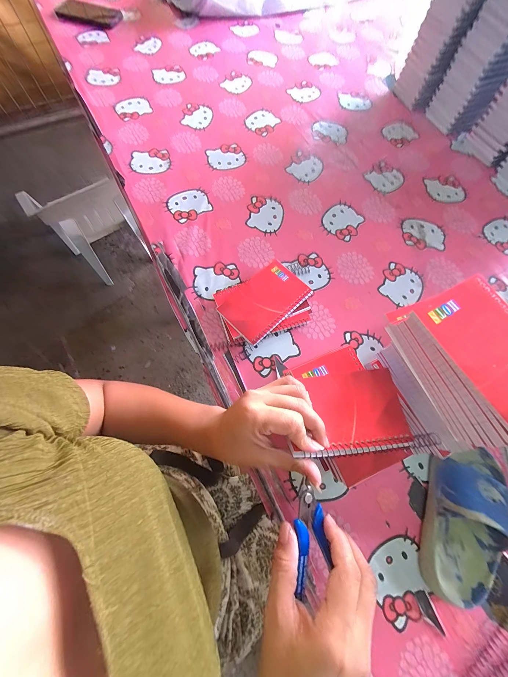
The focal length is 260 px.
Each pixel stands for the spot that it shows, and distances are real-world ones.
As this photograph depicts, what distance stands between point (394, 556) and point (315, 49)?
43.66 inches

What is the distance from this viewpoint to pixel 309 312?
16.68 inches

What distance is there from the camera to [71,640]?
0.146m

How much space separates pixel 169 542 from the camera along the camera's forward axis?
20.7 cm

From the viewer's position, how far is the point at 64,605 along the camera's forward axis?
5.94 inches

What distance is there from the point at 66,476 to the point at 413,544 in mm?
385

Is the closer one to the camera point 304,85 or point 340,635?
point 340,635

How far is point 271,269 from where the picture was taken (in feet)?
1.390

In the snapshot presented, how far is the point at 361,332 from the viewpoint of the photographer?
1.382ft

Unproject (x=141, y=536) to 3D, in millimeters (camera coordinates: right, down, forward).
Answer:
(-81, 143, 191)

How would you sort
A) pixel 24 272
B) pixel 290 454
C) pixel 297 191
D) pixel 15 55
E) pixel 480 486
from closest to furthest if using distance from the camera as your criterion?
pixel 290 454 < pixel 480 486 < pixel 297 191 < pixel 15 55 < pixel 24 272

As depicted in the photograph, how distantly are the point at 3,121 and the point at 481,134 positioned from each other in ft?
5.416

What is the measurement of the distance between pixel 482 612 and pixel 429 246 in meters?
0.521

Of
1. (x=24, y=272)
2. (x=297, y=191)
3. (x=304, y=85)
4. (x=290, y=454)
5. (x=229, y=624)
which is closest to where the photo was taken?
(x=290, y=454)

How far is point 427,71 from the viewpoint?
22.48 inches

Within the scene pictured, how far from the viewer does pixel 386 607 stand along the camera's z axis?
29.7 cm

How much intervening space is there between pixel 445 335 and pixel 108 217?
1.309 m

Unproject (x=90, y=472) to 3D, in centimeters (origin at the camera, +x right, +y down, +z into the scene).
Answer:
(-12.1, 9.9, 19.5)

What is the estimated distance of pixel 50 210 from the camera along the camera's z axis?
0.903 meters

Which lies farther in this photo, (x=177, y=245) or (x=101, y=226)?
(x=101, y=226)

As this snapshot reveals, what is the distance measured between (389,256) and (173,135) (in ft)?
1.686

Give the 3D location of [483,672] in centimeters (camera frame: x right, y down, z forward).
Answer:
(24.2, 35.3, 27.9)
